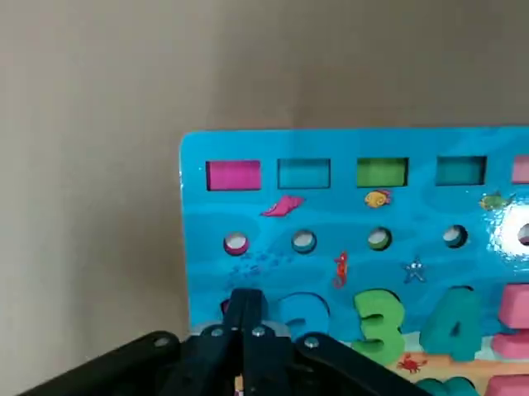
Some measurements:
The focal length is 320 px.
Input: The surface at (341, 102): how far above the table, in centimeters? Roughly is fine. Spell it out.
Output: Zero centimetres.
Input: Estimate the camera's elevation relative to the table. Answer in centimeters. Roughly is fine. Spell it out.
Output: Fifteen centimetres.
